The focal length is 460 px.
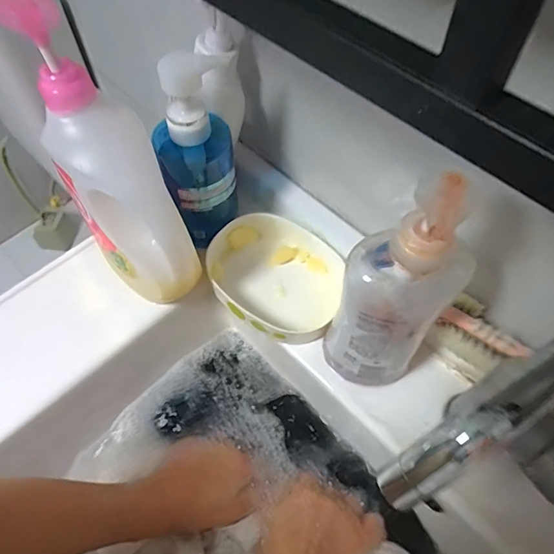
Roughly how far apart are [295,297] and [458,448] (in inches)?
10.70

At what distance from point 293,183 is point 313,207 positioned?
0.114ft

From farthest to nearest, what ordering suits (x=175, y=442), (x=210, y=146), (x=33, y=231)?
(x=33, y=231), (x=175, y=442), (x=210, y=146)

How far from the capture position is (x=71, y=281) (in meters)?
0.48

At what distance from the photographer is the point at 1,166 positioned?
1.49m

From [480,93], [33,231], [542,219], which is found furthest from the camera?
[33,231]

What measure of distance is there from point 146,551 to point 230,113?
408 mm

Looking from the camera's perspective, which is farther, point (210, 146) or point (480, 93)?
point (210, 146)

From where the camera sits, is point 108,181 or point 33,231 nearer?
point 108,181

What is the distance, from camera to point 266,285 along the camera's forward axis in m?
0.46

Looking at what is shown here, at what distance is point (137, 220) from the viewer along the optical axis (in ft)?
1.23

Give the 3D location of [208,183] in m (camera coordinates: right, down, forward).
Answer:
(-0.061, -0.084, 0.416)

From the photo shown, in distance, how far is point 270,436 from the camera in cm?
45.6

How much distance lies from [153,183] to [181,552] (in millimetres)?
320

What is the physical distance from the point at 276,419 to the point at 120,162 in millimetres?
285

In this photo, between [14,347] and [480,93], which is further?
[14,347]

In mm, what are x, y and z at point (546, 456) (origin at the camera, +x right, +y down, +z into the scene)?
(181, 121, 311)

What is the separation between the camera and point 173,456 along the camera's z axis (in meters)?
0.44

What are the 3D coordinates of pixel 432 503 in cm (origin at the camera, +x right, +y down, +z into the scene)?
(13.2, 19.3, 39.3)

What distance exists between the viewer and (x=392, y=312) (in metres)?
0.31

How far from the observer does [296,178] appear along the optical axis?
48.1 centimetres

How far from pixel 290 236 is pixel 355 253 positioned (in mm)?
173

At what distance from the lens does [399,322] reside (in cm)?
31.9
